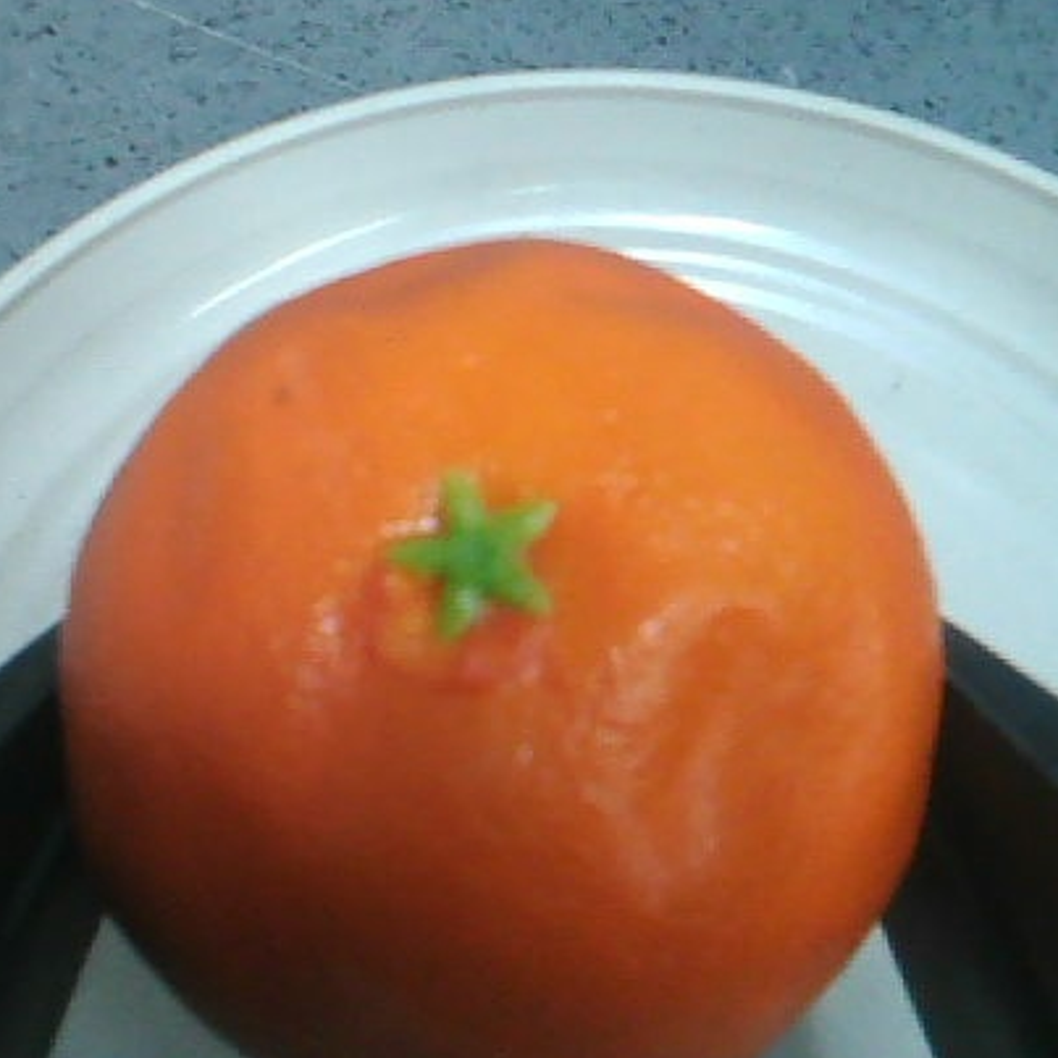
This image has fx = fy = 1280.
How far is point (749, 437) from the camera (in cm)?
8.9
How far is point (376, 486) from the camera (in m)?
0.085
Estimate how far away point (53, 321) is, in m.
0.158
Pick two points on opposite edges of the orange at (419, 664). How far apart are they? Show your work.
True size: about 6.2 cm
Edges: (64, 664), (938, 664)
Size in pixels = 938 - 64 = 874 px
